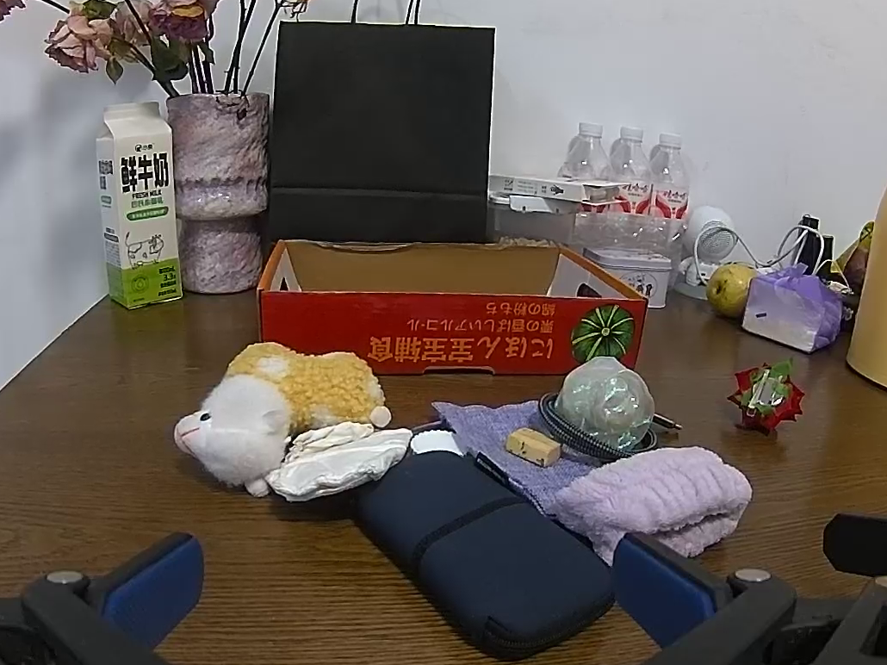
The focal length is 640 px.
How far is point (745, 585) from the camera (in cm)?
9.3
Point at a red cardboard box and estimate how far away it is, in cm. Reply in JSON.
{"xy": [414, 309], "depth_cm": 50.1}
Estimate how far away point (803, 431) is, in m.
0.459
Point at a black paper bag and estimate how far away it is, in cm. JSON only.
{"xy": [381, 111], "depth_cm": 68.7}
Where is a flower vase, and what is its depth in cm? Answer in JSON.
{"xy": [219, 130], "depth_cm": 66.0}
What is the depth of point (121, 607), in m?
0.101
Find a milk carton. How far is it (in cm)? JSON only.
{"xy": [133, 146], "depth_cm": 62.1}
